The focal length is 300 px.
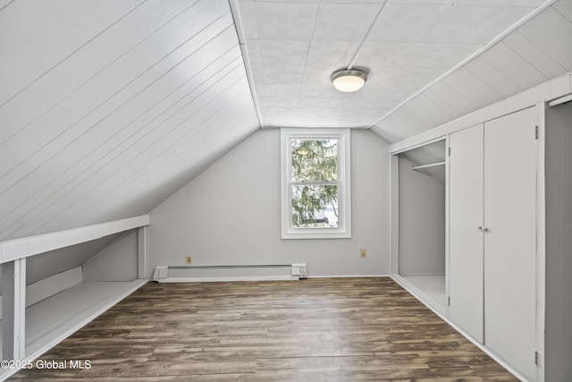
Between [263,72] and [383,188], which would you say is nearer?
[263,72]

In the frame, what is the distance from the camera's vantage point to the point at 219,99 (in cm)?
231

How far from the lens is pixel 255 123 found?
377 cm

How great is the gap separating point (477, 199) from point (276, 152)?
2609mm

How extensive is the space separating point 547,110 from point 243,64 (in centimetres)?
195

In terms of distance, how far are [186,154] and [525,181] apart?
2.77m

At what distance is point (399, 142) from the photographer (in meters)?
4.01

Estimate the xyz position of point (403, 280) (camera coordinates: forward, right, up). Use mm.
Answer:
(3988, 1583, -1204)

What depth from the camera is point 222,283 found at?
4098 millimetres

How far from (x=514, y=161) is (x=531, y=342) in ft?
3.89

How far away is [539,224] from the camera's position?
184 cm

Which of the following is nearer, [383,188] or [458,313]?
[458,313]

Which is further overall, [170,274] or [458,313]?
[170,274]

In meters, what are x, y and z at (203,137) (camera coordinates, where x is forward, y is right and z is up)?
(2.83, -0.79, 0.51)

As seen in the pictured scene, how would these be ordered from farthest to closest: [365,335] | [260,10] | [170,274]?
1. [170,274]
2. [365,335]
3. [260,10]

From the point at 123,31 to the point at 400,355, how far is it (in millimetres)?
2648

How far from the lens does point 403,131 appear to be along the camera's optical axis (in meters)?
3.68

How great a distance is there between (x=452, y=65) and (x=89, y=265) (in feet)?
15.8

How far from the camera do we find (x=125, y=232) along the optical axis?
4.11m

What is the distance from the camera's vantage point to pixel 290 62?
208 centimetres

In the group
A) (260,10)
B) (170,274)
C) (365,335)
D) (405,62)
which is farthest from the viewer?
(170,274)

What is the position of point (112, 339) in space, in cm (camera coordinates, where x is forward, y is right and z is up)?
(253, -148, -127)

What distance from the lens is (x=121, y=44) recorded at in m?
1.16
